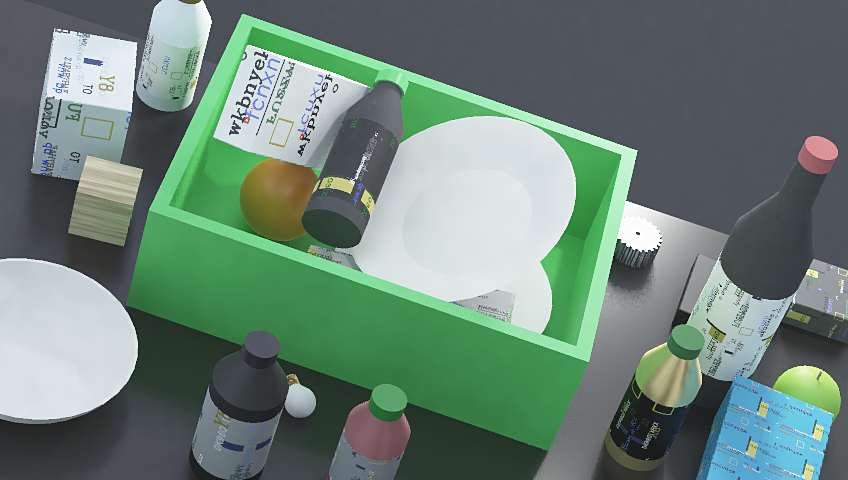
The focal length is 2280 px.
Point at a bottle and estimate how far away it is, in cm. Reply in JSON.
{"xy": [357, 164], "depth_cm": 203.0}
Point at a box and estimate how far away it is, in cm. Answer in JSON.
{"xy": [286, 108], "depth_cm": 200.1}
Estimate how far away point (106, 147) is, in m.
2.109
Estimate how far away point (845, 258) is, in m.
3.772
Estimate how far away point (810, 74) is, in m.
4.116
